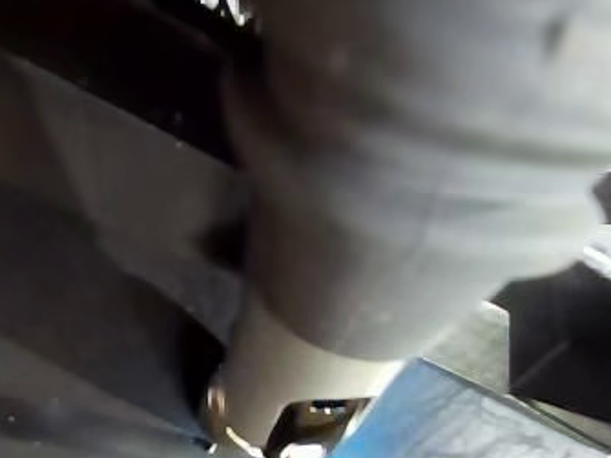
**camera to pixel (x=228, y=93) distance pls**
0.071 metres

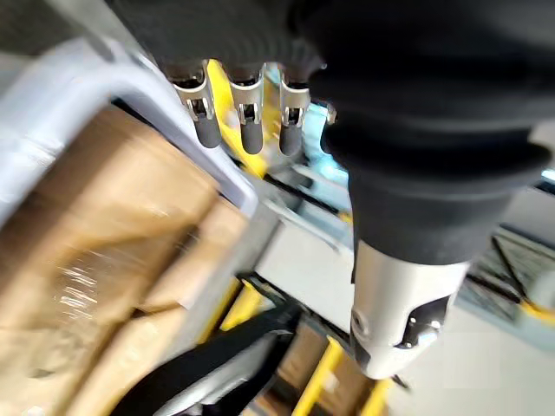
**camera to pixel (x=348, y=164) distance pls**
0.065 metres

